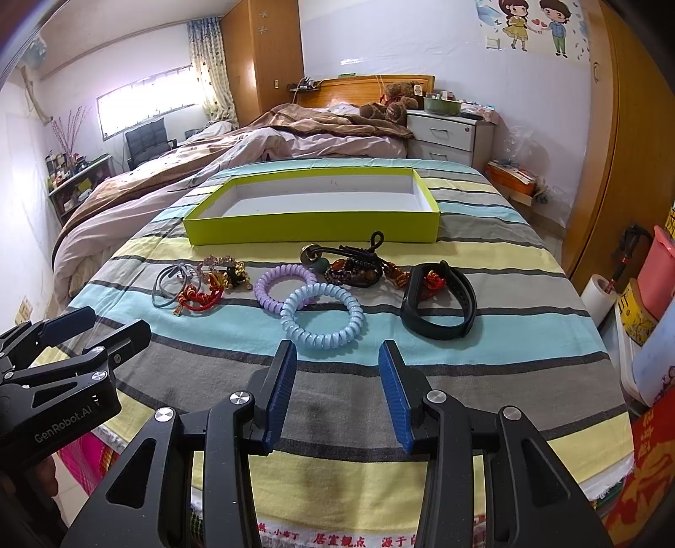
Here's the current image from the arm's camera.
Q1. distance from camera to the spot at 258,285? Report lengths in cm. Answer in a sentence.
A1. Looking through the camera, the spot at 258,285 is about 20.3 centimeters away.

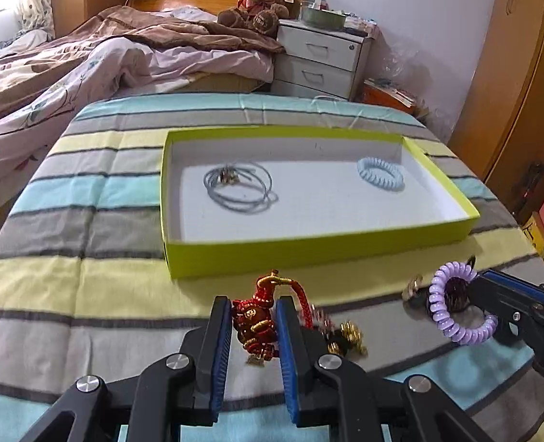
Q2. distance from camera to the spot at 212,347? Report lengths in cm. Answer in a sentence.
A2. Looking through the camera, the spot at 212,347 is about 8.2 centimeters away.

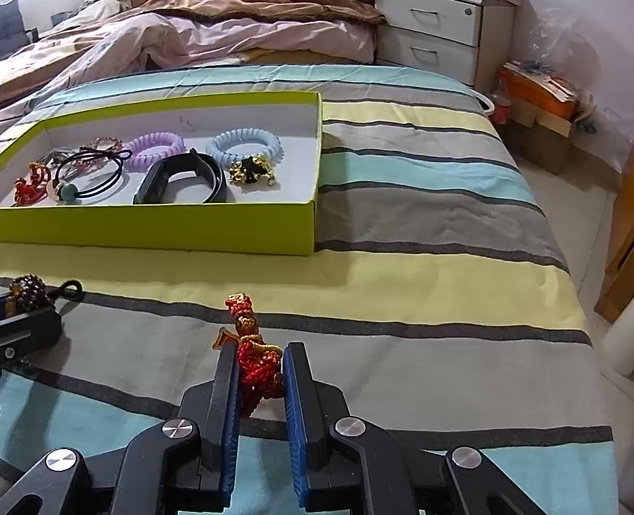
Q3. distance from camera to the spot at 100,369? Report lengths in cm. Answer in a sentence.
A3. Looking through the camera, the spot at 100,369 is about 14.4 centimeters away.

